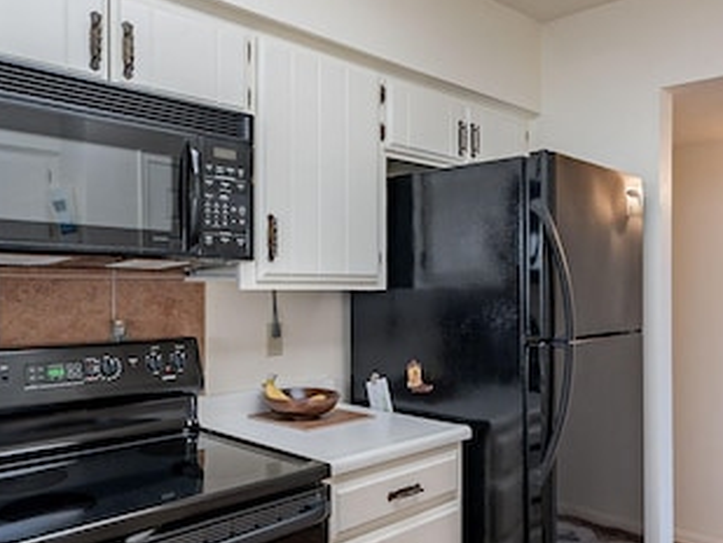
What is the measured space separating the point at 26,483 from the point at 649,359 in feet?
7.23

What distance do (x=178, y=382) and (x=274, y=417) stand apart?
364 mm

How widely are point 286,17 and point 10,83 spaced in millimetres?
895

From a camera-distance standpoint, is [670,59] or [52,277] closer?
[52,277]

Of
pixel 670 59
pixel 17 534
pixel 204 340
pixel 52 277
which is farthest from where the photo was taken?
pixel 670 59

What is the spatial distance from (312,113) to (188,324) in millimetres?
753

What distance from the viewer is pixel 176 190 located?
174 cm

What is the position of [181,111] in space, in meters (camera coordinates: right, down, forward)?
(-0.45, -0.40, 1.77)

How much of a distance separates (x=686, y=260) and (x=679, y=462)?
1060 mm

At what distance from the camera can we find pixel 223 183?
1.83 metres

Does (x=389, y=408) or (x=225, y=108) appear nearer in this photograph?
(x=225, y=108)

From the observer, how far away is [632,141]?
283cm

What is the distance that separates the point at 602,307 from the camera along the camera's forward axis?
2380 mm

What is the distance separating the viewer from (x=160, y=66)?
182 centimetres

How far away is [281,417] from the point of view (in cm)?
225

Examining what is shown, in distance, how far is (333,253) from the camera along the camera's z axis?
2.24 meters

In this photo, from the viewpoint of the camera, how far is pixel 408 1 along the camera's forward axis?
251 centimetres

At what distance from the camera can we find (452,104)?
2.73 metres

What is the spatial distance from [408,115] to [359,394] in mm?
1030

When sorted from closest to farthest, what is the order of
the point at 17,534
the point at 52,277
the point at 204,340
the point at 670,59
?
the point at 17,534, the point at 52,277, the point at 204,340, the point at 670,59

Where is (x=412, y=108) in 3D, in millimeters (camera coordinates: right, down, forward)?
(182, -583, 2550)

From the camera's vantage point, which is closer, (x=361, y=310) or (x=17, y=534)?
(x=17, y=534)

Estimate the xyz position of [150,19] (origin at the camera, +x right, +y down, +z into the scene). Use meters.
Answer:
(-0.54, -0.64, 1.81)
